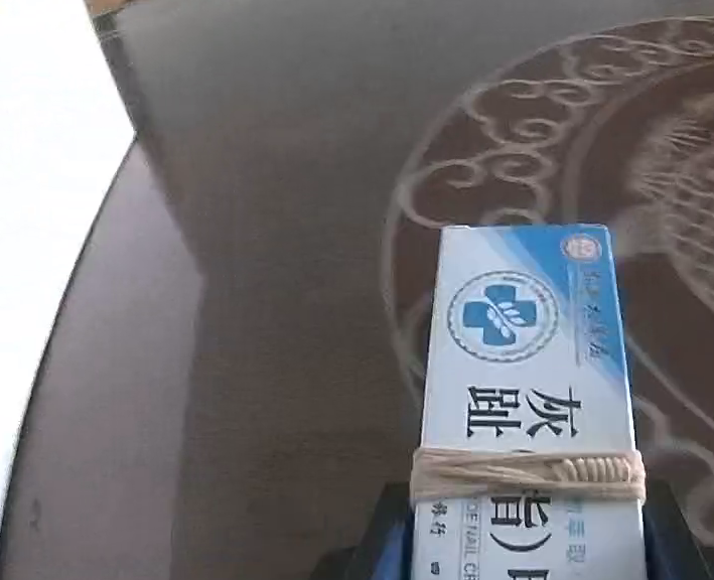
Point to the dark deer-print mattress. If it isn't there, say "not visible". not visible
Does this frame include the dark patterned table? (yes/no) Yes
Find a blue-white cream box and give the pixel. If it isn't there, say "not visible". (x=529, y=438)
